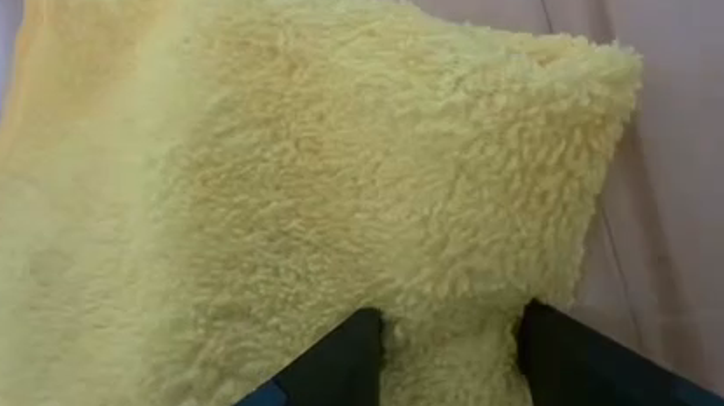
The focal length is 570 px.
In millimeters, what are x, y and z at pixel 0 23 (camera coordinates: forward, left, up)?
(166, 100, 50)

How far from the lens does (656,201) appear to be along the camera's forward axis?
0.302 feet

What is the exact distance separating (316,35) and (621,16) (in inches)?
2.28

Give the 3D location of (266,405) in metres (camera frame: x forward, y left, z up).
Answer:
(0.066, 0.011, -0.024)

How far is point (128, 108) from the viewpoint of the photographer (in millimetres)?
133

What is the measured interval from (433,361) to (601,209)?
0.04 metres

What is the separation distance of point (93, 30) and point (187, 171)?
0.05 meters

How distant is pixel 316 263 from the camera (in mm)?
111

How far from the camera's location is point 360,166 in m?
0.11

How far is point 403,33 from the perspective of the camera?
0.11 meters

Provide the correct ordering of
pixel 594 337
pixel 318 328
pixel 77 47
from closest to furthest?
1. pixel 594 337
2. pixel 318 328
3. pixel 77 47

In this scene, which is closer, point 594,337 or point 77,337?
point 594,337

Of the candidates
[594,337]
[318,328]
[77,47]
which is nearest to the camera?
[594,337]

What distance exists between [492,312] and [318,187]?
42mm

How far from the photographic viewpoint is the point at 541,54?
0.330 feet

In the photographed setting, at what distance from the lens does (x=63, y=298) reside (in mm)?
128

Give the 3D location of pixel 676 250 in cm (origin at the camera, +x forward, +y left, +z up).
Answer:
(9.0, -5.2, -0.8)

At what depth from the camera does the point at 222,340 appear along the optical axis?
0.11 m

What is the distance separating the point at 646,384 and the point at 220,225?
8.3 cm

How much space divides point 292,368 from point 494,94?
57 millimetres

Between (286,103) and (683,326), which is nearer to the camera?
(683,326)

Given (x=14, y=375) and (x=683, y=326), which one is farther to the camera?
(x=14, y=375)

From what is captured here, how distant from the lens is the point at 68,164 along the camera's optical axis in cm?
13.8
